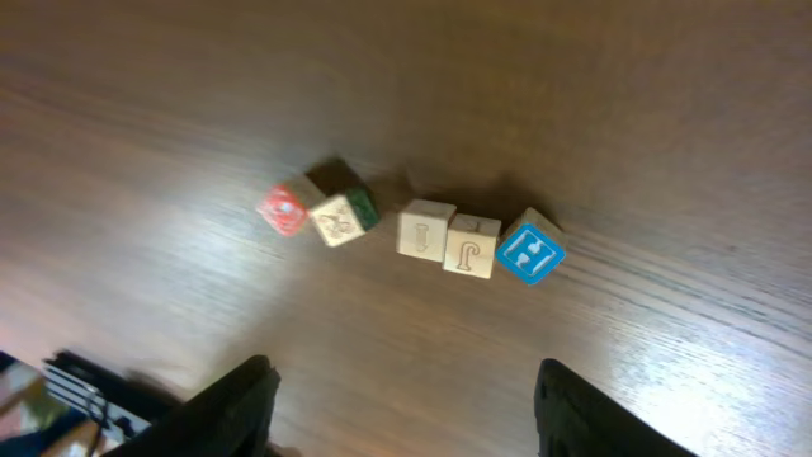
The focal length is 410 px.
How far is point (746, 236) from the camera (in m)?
0.225
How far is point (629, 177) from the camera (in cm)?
23.3
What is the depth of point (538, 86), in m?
0.232
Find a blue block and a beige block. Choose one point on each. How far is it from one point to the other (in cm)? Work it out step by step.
Blue block: at (528, 253), depth ~ 23.6 cm
Beige block: at (426, 215), depth ~ 25.4 cm
Difference in the image plane ~ 6.1 cm
Depth difference = 25.4 - 23.6 = 1.8 cm
Total distance = sqrt(difference in the image plane**2 + depth difference**2) = sqrt(6.1**2 + 1.8**2) = 6.4 cm
